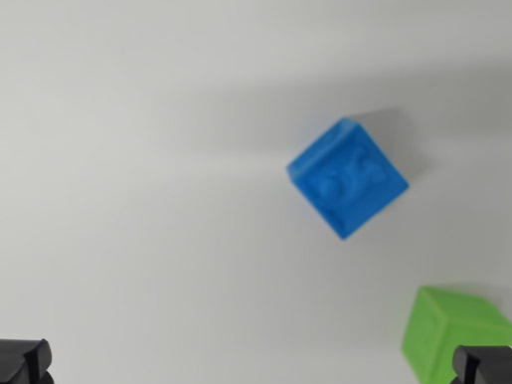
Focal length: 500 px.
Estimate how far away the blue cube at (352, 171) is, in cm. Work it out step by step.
True span ≈ 5.3 cm
Edge pixels: (313, 204), (379, 149)
Apparent span = √((379 - 313)² + (204 - 149)²) = 86 px
Distance from the camera = focal length × true span / apparent span = 500 × 5.3 / 86 = 30.8 cm
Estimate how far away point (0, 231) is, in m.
0.37
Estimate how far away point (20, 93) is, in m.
0.35
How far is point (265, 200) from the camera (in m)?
0.37
